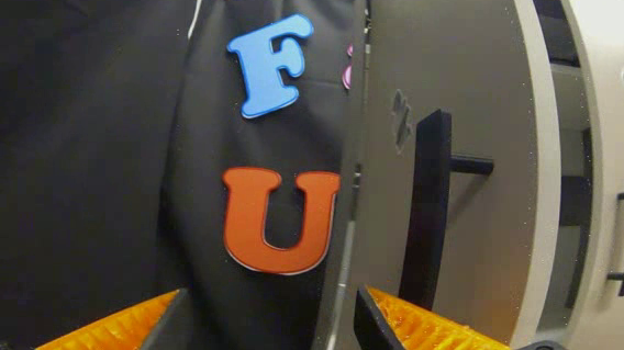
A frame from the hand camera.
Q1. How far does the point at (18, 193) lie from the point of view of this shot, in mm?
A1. It's about 445 millimetres away.

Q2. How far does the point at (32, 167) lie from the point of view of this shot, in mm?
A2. It's about 475 millimetres away.

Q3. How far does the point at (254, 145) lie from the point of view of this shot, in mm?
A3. It's about 883 millimetres away.

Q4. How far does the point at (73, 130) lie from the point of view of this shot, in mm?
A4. It's about 566 millimetres away.

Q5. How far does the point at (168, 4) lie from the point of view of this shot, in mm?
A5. It's about 822 millimetres away.

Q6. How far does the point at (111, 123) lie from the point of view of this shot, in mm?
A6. It's about 672 millimetres away.

